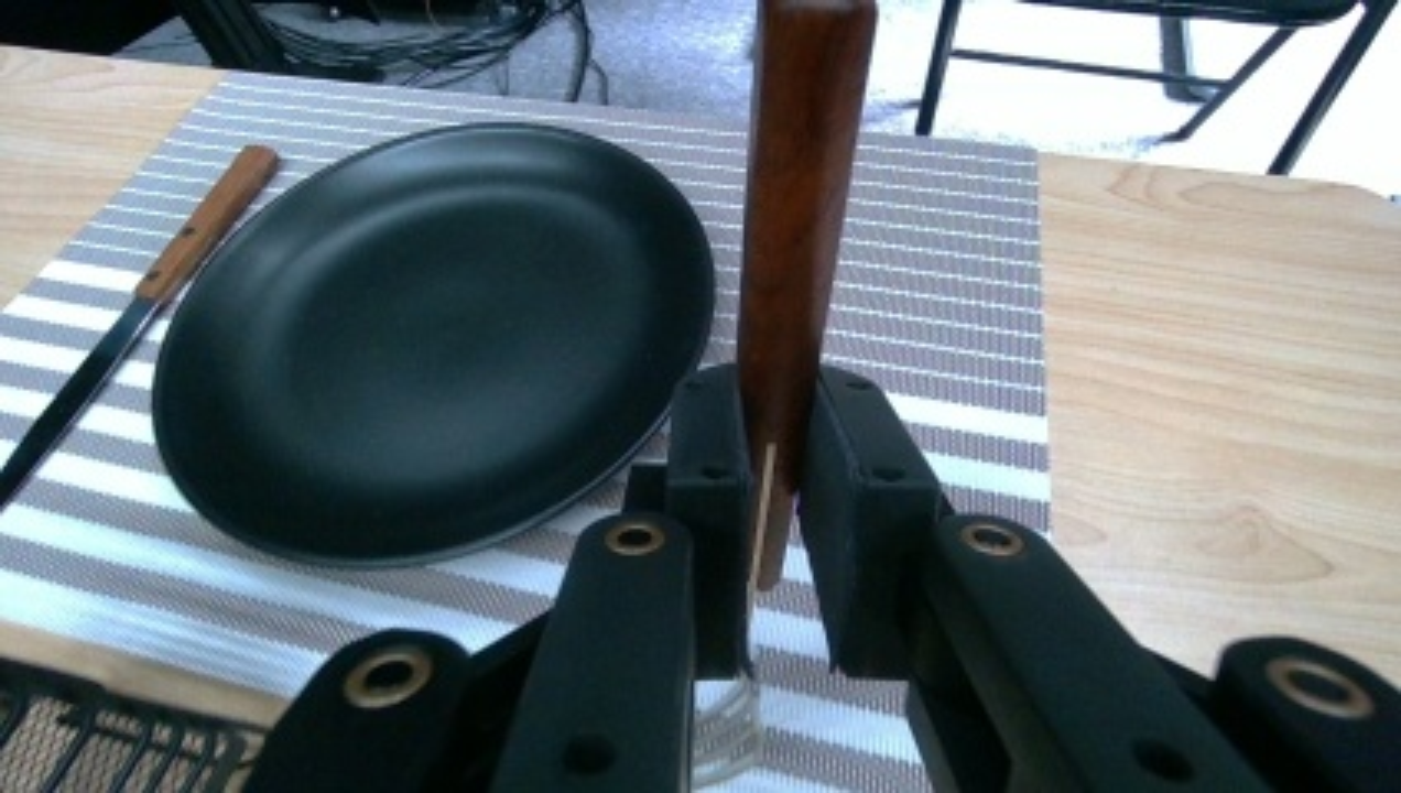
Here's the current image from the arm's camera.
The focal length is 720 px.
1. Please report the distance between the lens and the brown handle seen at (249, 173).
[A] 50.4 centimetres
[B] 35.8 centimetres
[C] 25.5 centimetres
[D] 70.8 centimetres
[B]
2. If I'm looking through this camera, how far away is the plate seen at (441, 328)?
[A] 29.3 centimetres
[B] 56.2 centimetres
[A]
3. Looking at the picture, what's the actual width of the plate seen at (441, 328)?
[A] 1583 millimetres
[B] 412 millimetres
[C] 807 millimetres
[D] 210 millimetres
[D]
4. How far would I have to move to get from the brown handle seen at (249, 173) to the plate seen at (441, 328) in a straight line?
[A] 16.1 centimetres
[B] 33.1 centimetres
[A]
